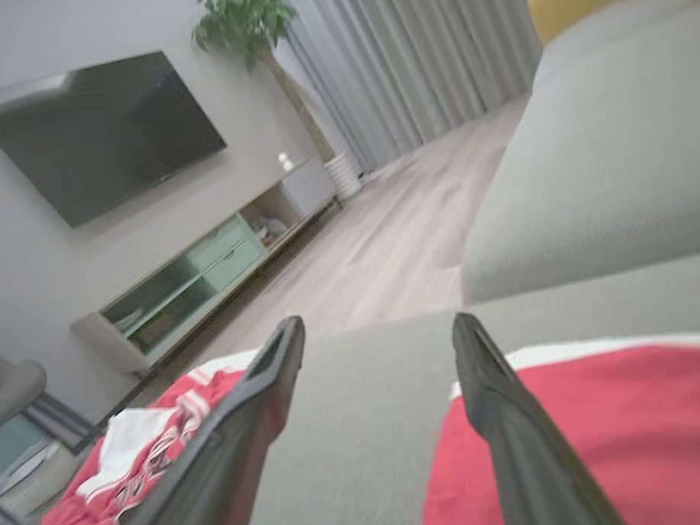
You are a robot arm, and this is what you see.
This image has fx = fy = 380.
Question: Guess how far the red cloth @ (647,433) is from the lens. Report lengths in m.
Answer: 0.115

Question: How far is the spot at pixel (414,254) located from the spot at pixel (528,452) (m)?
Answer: 1.536

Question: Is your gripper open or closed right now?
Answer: It is open.

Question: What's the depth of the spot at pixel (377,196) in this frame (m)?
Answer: 2.925

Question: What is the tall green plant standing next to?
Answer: The plant is next to the grey curtains, at the far end of the low cabinet.

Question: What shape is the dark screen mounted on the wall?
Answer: Rectangular

